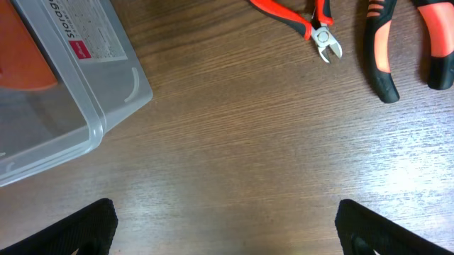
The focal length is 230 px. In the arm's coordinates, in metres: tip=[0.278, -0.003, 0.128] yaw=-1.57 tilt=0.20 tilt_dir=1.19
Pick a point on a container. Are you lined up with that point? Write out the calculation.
Container: at (57, 120)
Spot straight below the gripper: (252, 113)
Gap right in the image: about -0.230 m
Gap up in the image: about -0.022 m
Image right, in the arm's axes = (cos(yaw), sin(yaw)) = (cos(-1.57), sin(-1.57)) = (0.001, -1.000)
Image up, in the arm's axes = (-sin(yaw), cos(yaw)) = (1.000, 0.001)
Move = gap right * image right + gap up * image up = -0.230 * (0.001, -1.000) + (-0.022) * (1.000, 0.001) = (-0.022, 0.230) m
Goal = tip + move = (0.278, -0.003) + (-0.022, 0.230) = (0.256, 0.227) m
Length of the move = sqrt((-0.022)^2 + 0.230^2) = 0.231 m
Lined up (within 0.02 m)? 0.231 >= 0.02, so no
